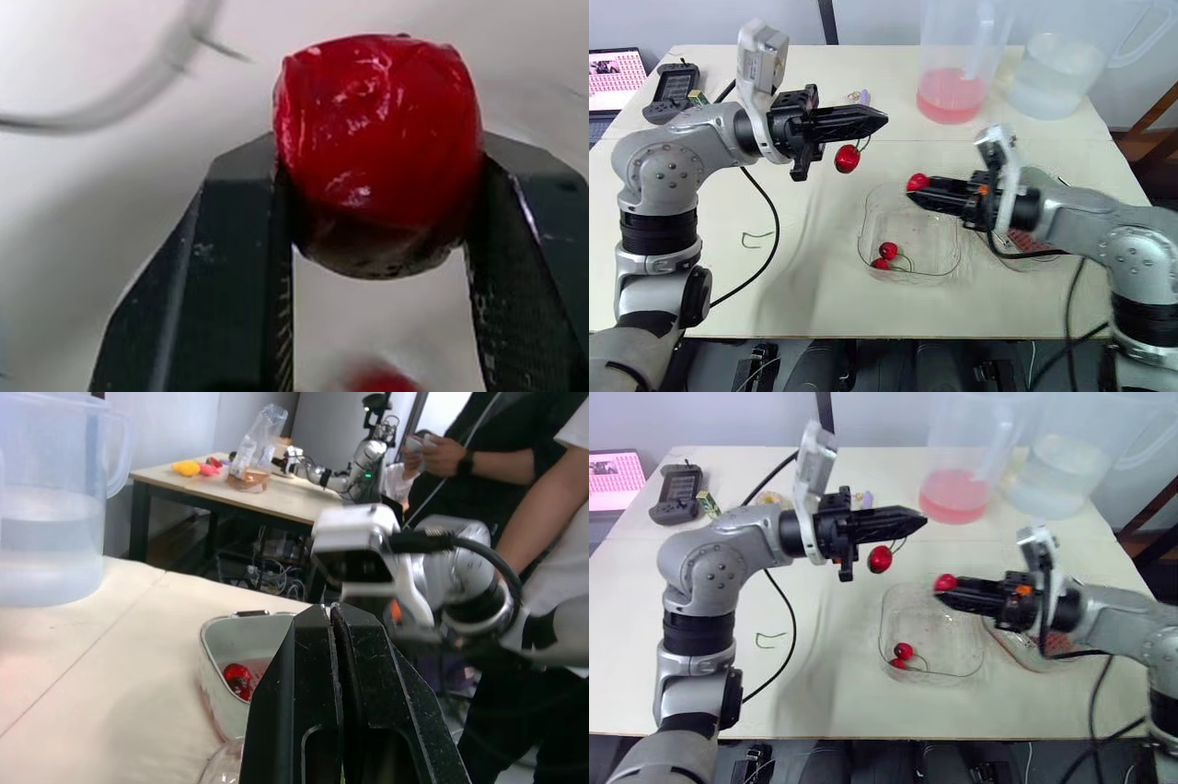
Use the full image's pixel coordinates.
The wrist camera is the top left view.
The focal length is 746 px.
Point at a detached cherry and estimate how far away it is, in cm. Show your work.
Pixel: (379, 116)
Edge pixels: (366, 35), (395, 276)
Span in the image = √((395 − 366)² + (276 − 35)²) = 243 px
Physical span ≈ 2.8 cm
Distance from the camera = focal length × physical span / span in the image = 746 × 2.8 / 243 = 8.6 cm
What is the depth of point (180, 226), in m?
0.072
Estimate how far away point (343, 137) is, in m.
0.079
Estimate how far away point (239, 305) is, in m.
0.063
